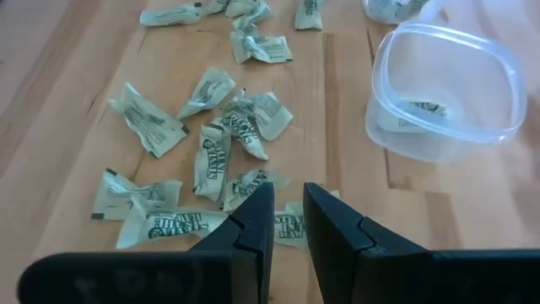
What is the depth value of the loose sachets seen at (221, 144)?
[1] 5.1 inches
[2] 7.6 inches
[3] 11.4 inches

2

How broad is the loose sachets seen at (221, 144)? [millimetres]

21 millimetres

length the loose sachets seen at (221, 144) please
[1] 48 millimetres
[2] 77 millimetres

1

